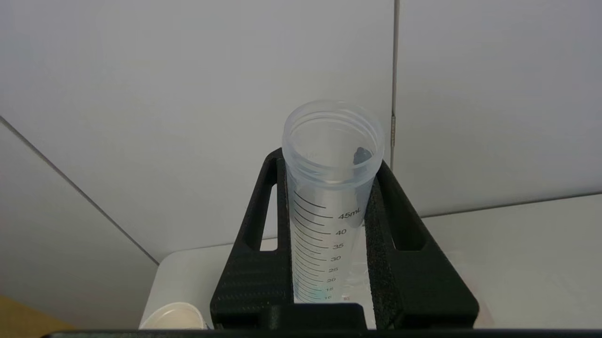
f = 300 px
Question: the point at column 528, row 20 or the emptied graduated test tube seen at column 329, row 197 nearer to camera
Answer: The emptied graduated test tube seen at column 329, row 197.

Question: Please determine how far apart the point at column 528, row 20 and the emptied graduated test tube seen at column 329, row 197 are.
Answer: 299 mm.

Question: Report the depth difference of the point at column 69, row 220 with respect to the point at column 52, row 129.
Answer: 124 mm.

Question: What's the camera depth reading for the point at column 290, row 65?
Answer: 293 mm.

Question: Tell me the distance between the camera and the point at column 490, row 83.
Answer: 318 mm.

